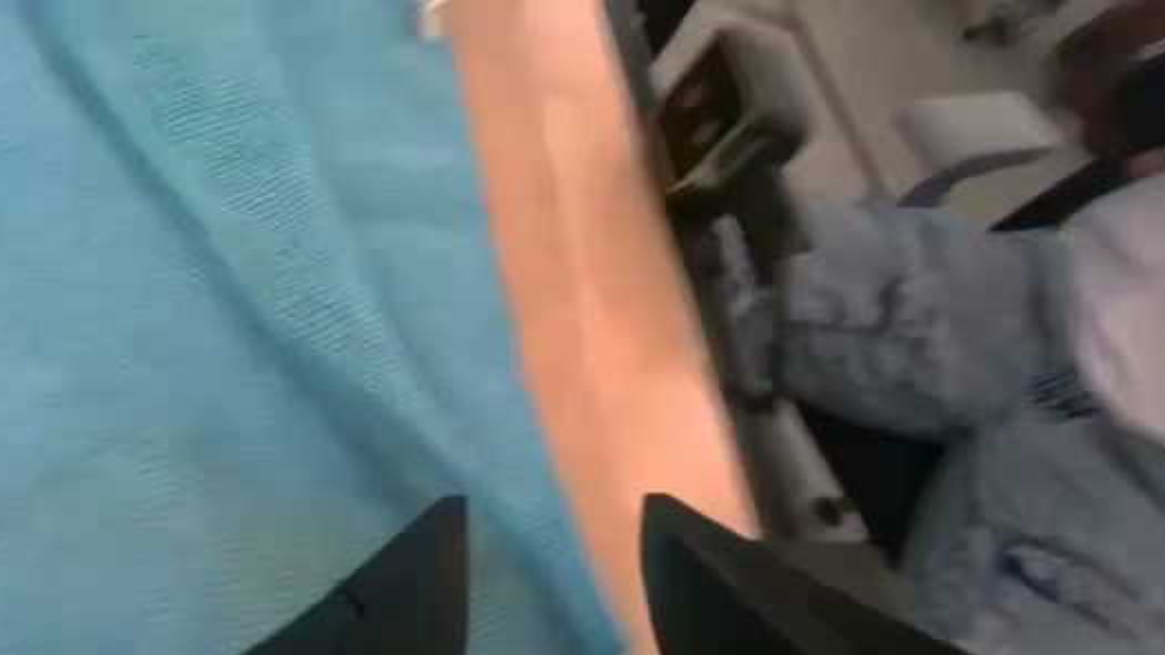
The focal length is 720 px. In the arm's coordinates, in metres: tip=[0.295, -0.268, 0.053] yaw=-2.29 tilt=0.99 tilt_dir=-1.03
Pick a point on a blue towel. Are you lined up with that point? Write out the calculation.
Blue towel: pixel (149, 363)
Spot straight below the gripper: (421, 633)
Error right in the picture ≈ -0.069 m
Error up in the picture ≈ 0.053 m
Picture right, in the arm's axes = (cos(yaw), sin(yaw)) = (cos(-2.29), sin(-2.29)) = (-0.659, -0.752)
Picture up, in the arm's axes = (-sin(yaw), cos(yaw)) = (0.752, -0.659)
Move = error right · picture right + error up · picture up = -0.069 · (-0.659, -0.752) + 0.053 · (0.752, -0.659) = (0.085, 0.017) m
New position = tip + move = (0.295, -0.268) + (0.085, 0.017) = (0.380, -0.251) m
Distance to move = √(0.085² + 0.017²) = 0.087 m
Lined up (within 0.02 m)? 0.087 ≥ 0.02, so no
